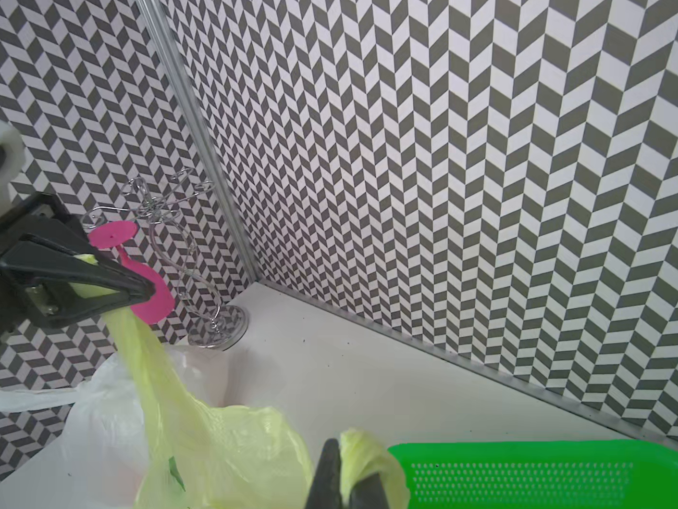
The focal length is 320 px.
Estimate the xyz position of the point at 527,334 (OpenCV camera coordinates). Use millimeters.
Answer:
(268, 107, 474)

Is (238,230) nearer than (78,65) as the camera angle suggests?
No

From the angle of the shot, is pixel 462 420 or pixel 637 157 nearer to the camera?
pixel 637 157

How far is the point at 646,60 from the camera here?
0.960 ft

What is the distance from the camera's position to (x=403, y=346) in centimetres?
66.0

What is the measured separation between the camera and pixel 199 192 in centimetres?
81.0

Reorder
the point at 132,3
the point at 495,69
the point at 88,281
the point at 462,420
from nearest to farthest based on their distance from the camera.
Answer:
the point at 88,281 → the point at 495,69 → the point at 462,420 → the point at 132,3

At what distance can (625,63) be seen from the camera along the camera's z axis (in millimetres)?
301

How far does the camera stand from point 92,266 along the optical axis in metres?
0.21

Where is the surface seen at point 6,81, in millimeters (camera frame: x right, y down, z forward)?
(-545, -263, 509)

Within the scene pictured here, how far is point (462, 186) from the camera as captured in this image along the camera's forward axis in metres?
0.44

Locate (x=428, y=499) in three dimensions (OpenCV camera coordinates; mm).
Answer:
(110, 285, 398)

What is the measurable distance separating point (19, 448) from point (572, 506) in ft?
3.14

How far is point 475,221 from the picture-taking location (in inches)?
17.57

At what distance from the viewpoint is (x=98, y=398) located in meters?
0.41

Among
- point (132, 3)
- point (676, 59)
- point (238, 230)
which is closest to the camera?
point (676, 59)

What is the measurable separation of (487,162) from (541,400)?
36.0cm

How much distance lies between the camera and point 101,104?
618 millimetres

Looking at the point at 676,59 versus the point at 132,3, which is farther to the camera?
the point at 132,3

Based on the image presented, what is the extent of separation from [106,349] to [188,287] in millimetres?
221

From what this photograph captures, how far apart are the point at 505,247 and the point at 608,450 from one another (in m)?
0.23

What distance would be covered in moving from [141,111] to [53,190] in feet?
0.75

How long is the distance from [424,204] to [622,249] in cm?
22.2
